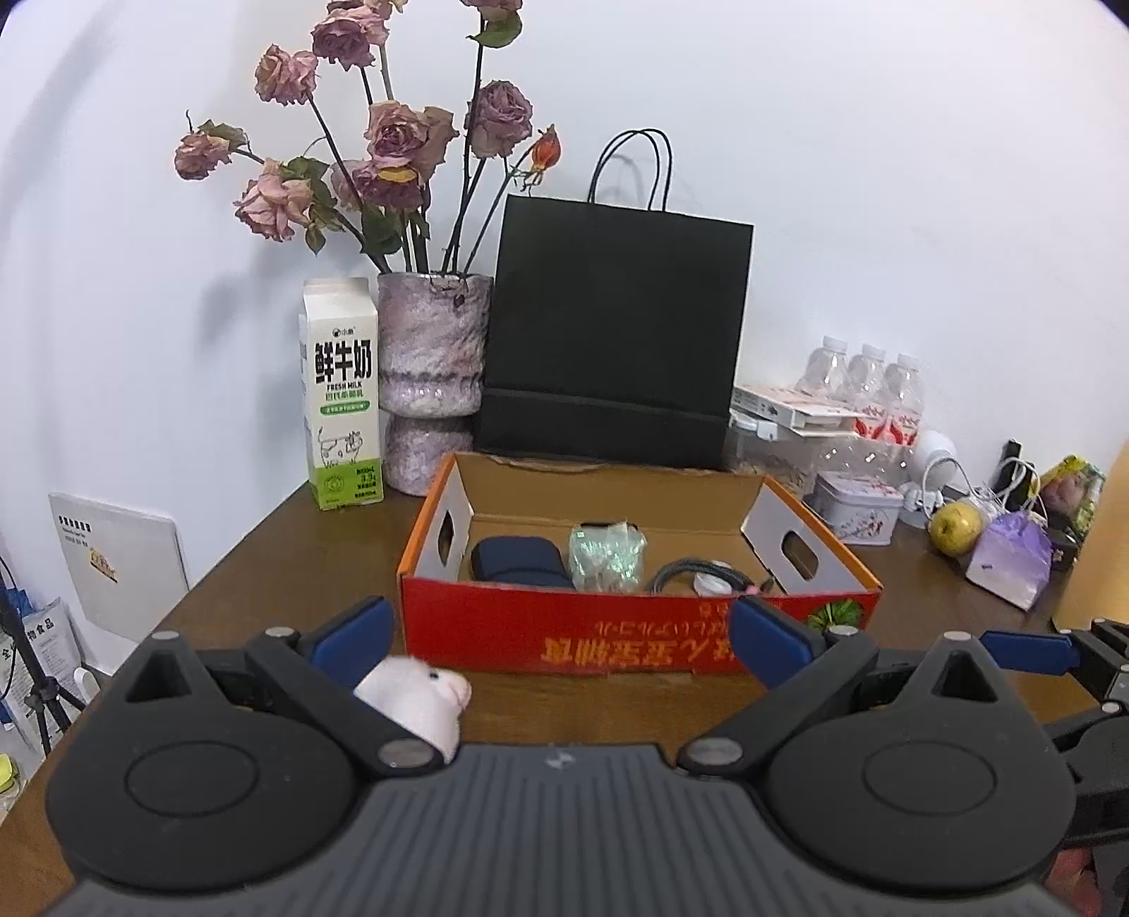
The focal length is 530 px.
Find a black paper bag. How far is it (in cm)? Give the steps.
Pixel: (613, 336)
Edge pixels: (489, 320), (736, 352)
Size in pixels = √((736 - 489)² + (352 - 320)²) = 249 px
Real size ≈ 25.1 cm
Distance = focal length · real size / size in pixels = 530 · 25.1 / 249 = 53.4 cm
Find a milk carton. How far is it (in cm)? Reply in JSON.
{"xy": [339, 319], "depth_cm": 45.9}
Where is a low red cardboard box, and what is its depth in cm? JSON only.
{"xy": [739, 520], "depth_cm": 54.5}
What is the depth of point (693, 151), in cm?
53.6
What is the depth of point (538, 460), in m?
0.519
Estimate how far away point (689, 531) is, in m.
0.544
